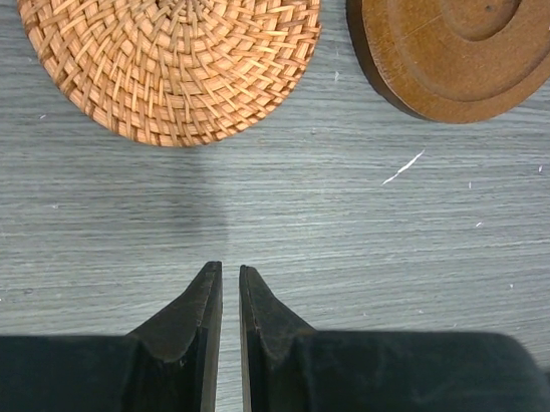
1. Splitting the image down the middle and listing items per half, on which half's list, left or right, does the ringed wooden coaster near (456,53) not appear?
left
2. If someone accidentally deleted half the image and the part of the ringed wooden coaster near (456,53) vanished, which half went, left or right?
right
